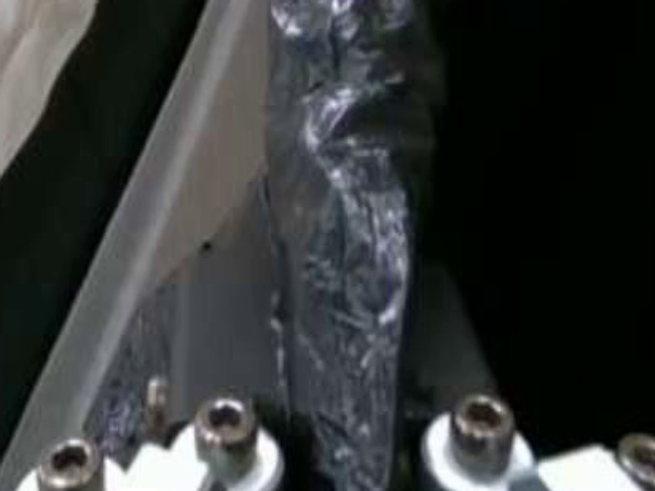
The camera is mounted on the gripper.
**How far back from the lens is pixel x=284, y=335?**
About 0.102m.

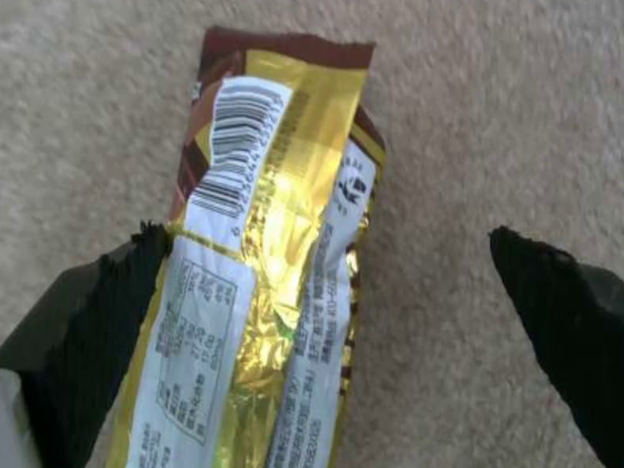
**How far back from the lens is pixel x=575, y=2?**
About 0.139m.

